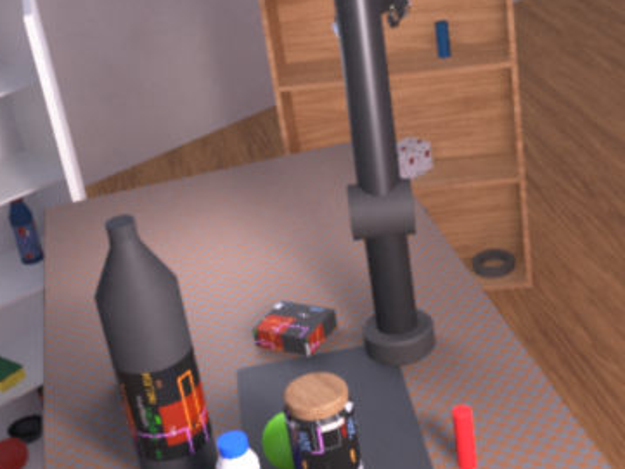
- Are the camera and the cylinder @ (x=464, y=438) separated by more than 0.5 meters? (yes/no)
- yes
- What is the direct line distance between the box @ (x=295, y=327) and the jar @ (x=324, y=443)?
- about 0.35 meters
- How far away does the jar @ (x=324, y=443) sit from the point where this was shot?
- about 1.14 meters
- Which of point (x=16, y=364) and the box @ (x=295, y=327) is at the front, depth-wise?
- the box @ (x=295, y=327)
- Give me the depth of point (x=276, y=464).
- about 1.25 meters
- Looking at this photo, what's the depth of point (x=354, y=279)?
- about 1.63 meters
- Please report the distance between the lens and point (x=471, y=438).
- about 1.21 meters
- Point (x=594, y=416) vs point (x=312, y=402): is the first one nearer the camera? (yes/no)
- no
